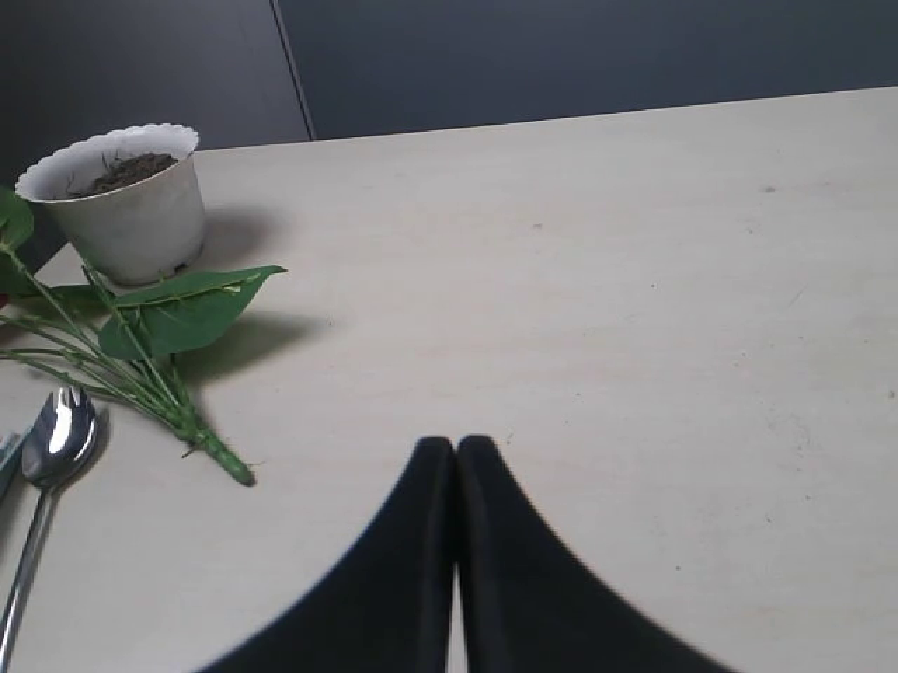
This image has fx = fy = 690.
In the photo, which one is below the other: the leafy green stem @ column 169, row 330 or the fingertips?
The fingertips

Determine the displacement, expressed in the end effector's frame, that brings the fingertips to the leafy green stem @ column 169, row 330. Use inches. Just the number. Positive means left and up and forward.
(+6.8, -3.7, +11.6)

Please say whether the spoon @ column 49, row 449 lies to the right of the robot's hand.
No

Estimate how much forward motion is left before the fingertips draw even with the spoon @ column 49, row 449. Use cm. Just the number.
23.3

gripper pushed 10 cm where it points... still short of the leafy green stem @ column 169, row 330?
Yes

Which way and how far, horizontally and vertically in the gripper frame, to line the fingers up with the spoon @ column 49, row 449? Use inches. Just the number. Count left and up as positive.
(+8.7, -5.5)

